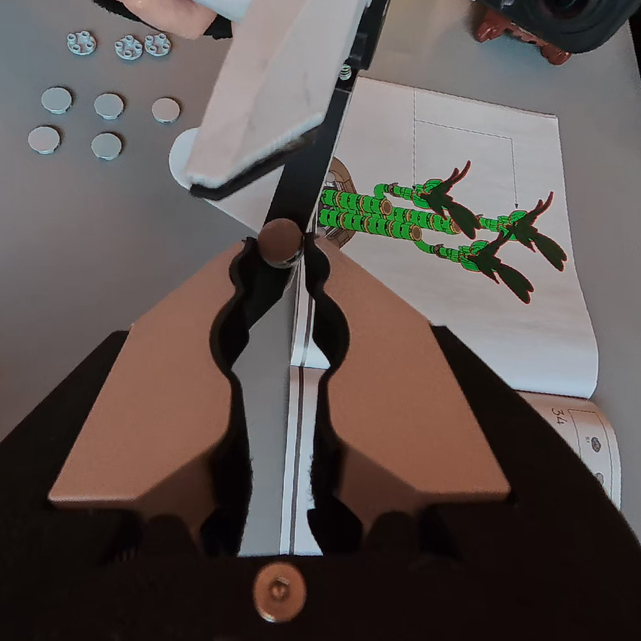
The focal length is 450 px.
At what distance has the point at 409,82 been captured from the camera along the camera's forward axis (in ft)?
0.97

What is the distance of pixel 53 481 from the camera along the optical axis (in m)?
0.07

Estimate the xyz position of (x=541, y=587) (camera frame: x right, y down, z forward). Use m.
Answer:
(0.026, 0.031, 0.059)

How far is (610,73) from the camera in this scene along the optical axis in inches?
13.56

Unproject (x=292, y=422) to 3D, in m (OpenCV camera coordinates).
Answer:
(-0.015, 0.048, 0.226)

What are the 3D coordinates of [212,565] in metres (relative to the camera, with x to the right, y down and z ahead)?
(-0.013, 0.029, 0.055)

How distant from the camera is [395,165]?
27.9 centimetres

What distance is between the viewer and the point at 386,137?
0.28 m

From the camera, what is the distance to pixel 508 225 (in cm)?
28.9

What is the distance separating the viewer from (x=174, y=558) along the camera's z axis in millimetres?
56

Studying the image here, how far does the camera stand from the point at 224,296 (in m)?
0.10

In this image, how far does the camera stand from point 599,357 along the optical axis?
0.933 feet
